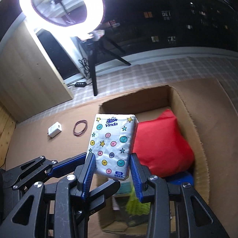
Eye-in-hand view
point 198,156 observed depth: 14 centimetres.
point 180,144–the white Vinda tissue pack at 112,144 distance: 12 centimetres.
camera depth of the red cushion at 160,144: 17 centimetres.
estimated depth of the open cardboard box at 188,118: 17 centimetres.
